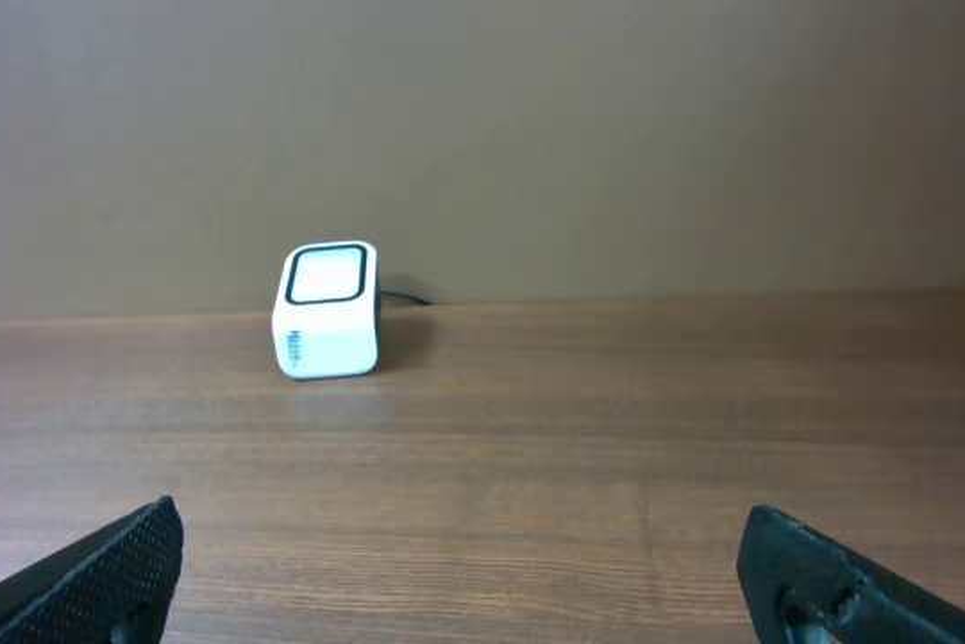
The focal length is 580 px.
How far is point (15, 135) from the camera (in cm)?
60.3
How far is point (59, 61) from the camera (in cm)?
56.6
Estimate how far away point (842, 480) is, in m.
0.358
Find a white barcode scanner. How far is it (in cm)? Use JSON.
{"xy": [326, 312], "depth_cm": 50.2}
